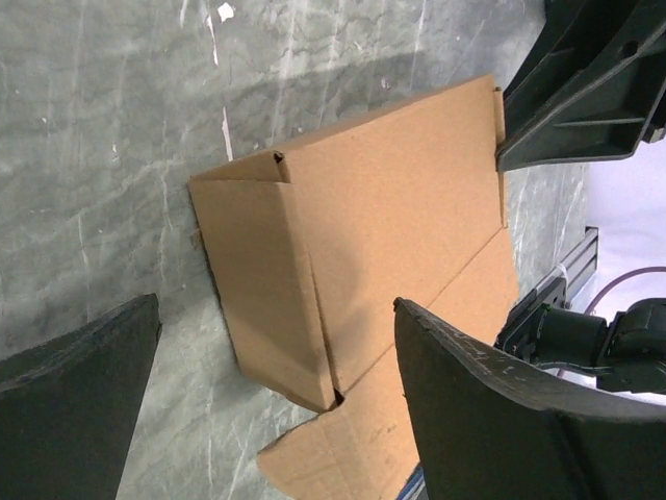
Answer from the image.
The distance from the camera to the point at (326, 216) is 15.3 cm.
The point at (424, 371) appears at a camera distance of 11.6 cm.
Along the camera's viewing axis, the point at (410, 104) is 19.4 cm out.
Comparing the point at (276, 328) and the point at (27, 418), the smaller distance from the camera belongs to the point at (27, 418).
The real-world distance between the point at (326, 216) and the point at (424, 371) is approximately 6.2 cm.
The estimated depth of the point at (74, 61) from the camera is 13.6 cm.
